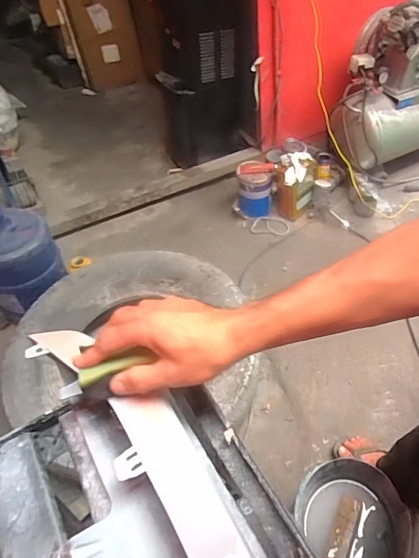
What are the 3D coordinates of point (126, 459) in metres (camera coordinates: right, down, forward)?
(-0.072, 0.166, 0.408)

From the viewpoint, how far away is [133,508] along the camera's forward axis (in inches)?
16.93

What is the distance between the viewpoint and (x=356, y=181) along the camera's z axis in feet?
6.279

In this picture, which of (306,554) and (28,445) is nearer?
(306,554)

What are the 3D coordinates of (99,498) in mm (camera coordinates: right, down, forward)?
(-106, 223, 456)

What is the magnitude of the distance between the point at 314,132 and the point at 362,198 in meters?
0.582

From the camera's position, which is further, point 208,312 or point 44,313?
point 44,313

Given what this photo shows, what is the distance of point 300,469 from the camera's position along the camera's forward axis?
124.9cm

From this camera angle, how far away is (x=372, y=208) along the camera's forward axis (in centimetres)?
193.0

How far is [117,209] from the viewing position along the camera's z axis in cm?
203.7

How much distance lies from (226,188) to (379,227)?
799 millimetres

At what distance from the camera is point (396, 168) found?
2163 mm

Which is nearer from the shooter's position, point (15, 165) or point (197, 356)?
point (197, 356)

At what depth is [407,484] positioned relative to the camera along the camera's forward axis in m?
1.005

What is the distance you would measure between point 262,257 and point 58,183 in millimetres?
1226

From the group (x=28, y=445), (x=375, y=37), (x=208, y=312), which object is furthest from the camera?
(x=375, y=37)

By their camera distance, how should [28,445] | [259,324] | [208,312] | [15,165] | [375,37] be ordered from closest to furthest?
1. [259,324]
2. [208,312]
3. [28,445]
4. [375,37]
5. [15,165]

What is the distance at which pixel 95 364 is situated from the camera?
447 mm

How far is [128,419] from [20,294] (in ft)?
4.149

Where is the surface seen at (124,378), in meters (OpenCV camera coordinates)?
(-0.078, 0.096, 0.430)

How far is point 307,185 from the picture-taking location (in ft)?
6.335

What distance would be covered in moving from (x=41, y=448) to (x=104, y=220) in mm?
1610

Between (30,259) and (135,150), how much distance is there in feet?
4.008
